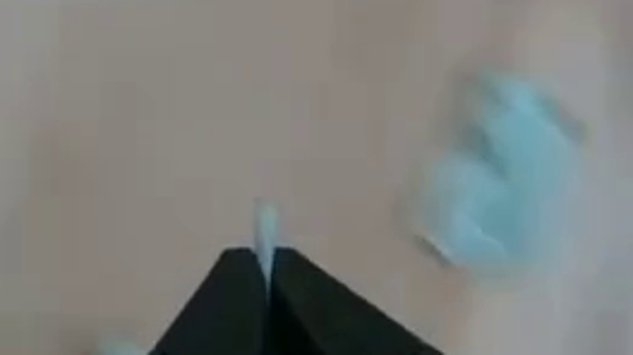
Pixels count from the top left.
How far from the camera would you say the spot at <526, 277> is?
0.233m
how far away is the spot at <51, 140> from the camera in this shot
0.173m
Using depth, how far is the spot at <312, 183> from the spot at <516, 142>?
0.070m
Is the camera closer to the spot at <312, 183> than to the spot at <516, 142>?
yep
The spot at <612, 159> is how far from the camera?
0.260m
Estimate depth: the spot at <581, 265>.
0.244m
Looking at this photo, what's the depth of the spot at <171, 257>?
0.182m
